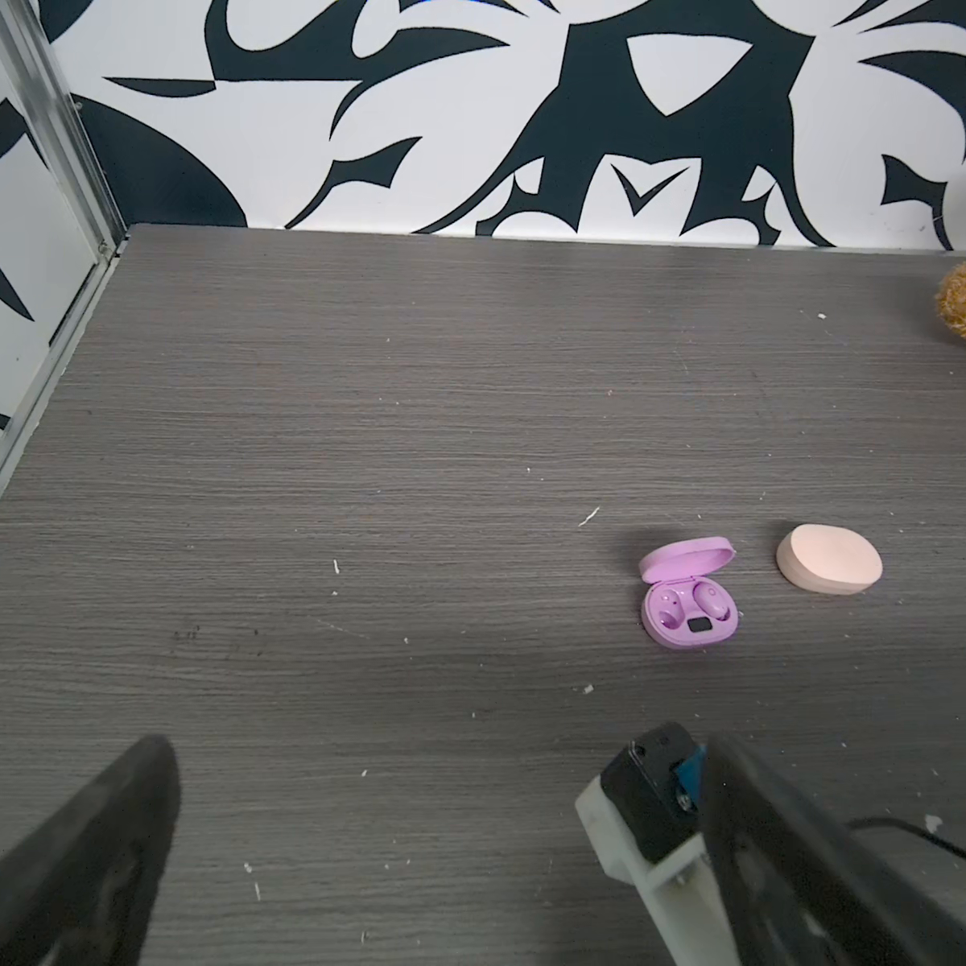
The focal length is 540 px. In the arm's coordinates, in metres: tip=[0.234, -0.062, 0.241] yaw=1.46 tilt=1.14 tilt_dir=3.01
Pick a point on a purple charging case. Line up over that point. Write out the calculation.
Purple charging case: pixel (687, 606)
Going straight down, the gripper lands at: (407, 873)
Error right in the image ~ 0.179 m
Error up in the image ~ 0.130 m
Image right, in the arm's axes = (cos(yaw), sin(yaw)) = (cos(1.46), sin(1.46)) = (0.111, 0.994)
Image up, in the arm's axes = (-sin(yaw), cos(yaw)) = (-0.994, 0.111)
Move = error right * image right + error up * image up = 0.179 * (0.111, 0.994) + 0.130 * (-0.994, 0.111) = (-0.109, 0.192) m
New position = tip + move = (0.234, -0.062) + (-0.109, 0.192) = (0.125, 0.130) m
Distance to move = sqrt((-0.109)**2 + 0.192**2) = 0.221 m
Already lined up (within 0.02 m)? 0.221 >= 0.02, so no
